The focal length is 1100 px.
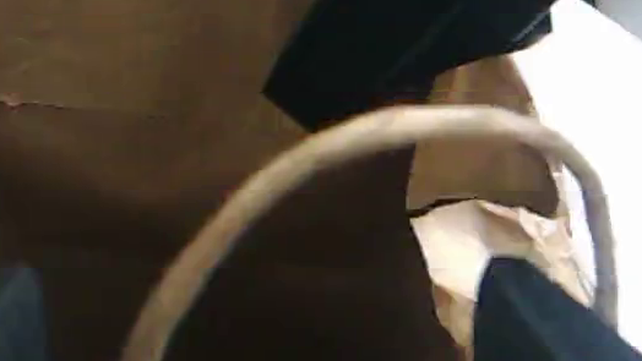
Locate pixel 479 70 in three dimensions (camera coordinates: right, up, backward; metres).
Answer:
(0.042, 0.029, -0.295)

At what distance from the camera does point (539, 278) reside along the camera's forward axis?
115 millimetres

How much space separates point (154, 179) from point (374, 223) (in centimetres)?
6.7

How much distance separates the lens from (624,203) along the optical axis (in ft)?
2.131

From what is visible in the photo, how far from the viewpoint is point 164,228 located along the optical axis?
0.342 m

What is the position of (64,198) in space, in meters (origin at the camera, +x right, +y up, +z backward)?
(-0.078, -0.006, -0.335)

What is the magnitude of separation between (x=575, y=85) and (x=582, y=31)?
0.063 m

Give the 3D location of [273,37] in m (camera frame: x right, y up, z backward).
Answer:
(-0.013, 0.040, -0.307)

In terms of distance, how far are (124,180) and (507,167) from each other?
0.373 ft

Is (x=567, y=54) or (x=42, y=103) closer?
(x=42, y=103)

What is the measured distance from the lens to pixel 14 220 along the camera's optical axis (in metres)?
0.342

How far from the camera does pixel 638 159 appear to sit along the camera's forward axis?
68.0 cm

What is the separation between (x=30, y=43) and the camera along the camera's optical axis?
11.73 inches

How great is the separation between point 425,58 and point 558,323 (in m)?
0.175

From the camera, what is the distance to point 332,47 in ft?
0.926

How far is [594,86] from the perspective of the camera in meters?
0.722

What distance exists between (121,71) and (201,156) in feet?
0.120

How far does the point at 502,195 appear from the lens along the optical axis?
29.3cm

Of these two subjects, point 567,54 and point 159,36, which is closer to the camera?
point 159,36

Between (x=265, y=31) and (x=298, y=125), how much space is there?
0.105 ft
